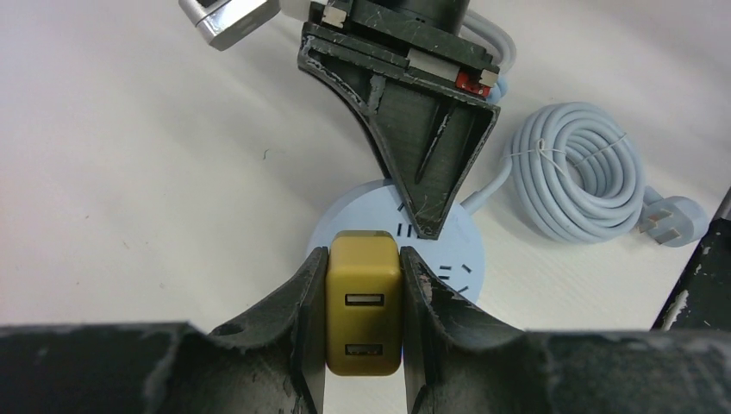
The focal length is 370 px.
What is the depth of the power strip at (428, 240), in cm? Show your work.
Actual size ≈ 10.0 cm
Opposite edges: (326, 211), (485, 257)
Size in pixels = √((485 − 326)² + (257 − 211)²) = 166 px
Depth = focal length × actual size / size in pixels = 370 × 10.0 / 166 = 22.3 cm
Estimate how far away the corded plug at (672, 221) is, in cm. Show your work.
Actual size ≈ 3.8 cm
Opposite edges: (666, 245), (680, 197)
Size in pixels = √((680 − 666)² + (245 − 197)²) = 50 px
Depth = focal length × actual size / size in pixels = 370 × 3.8 / 50 = 28.1 cm
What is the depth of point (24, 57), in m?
0.326
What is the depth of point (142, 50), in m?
0.336
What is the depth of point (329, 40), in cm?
16.1
